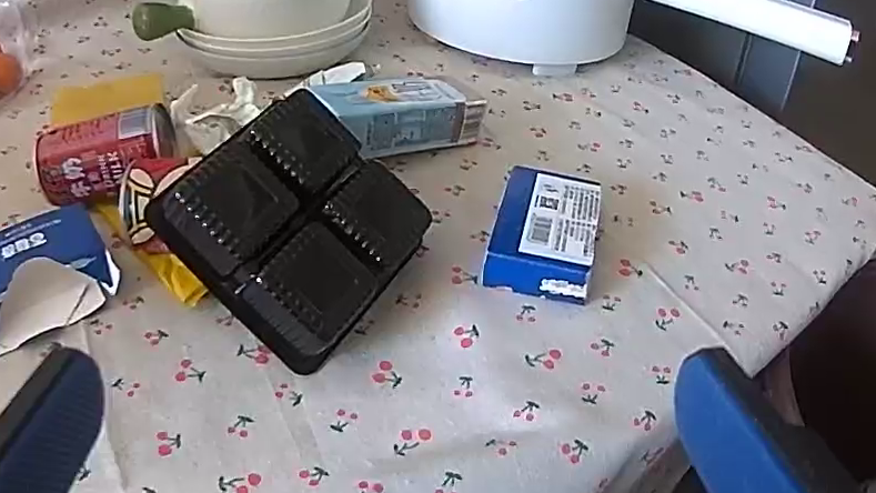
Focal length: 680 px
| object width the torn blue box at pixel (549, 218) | 5.6cm |
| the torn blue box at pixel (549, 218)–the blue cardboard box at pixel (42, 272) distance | 28.3cm |
